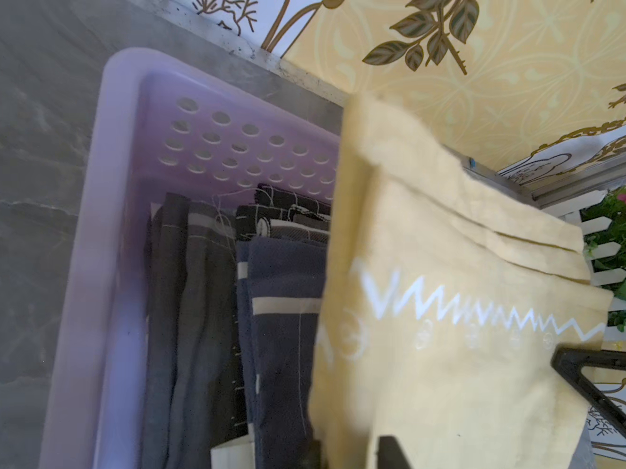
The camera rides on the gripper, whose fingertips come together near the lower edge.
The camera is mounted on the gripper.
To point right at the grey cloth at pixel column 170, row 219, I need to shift 0.095 m left and 0.036 m up.
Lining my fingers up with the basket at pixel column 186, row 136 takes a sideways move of 0.081 m left.
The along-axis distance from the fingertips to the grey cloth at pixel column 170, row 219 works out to 0.105 m.
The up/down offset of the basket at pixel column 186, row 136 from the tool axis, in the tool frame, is 0.074 m up.
